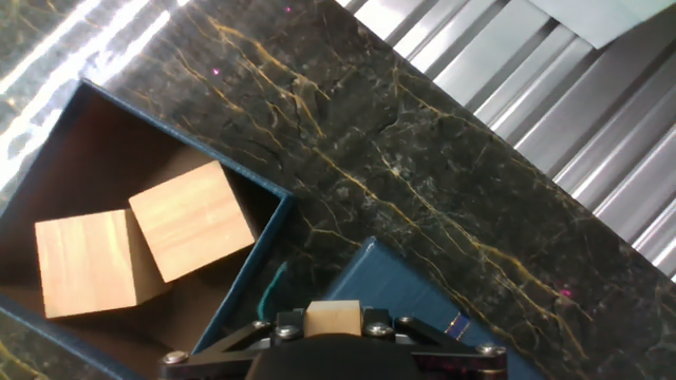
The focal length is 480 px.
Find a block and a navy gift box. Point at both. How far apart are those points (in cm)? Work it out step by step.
Block: pixel (193, 225), depth: about 29.5 cm
Navy gift box: pixel (111, 153), depth: about 35.4 cm
Gap in the image plane: about 9.2 cm
Depth gap = 35.4 - 29.5 = 5.9 cm
Distance = sqrt(gap in the image plane^2 + depth gap^2) = sqrt(9.2^2 + 5.9^2) = 10.9 cm
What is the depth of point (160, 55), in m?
0.362
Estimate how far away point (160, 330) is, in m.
0.350
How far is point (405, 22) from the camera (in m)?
0.365
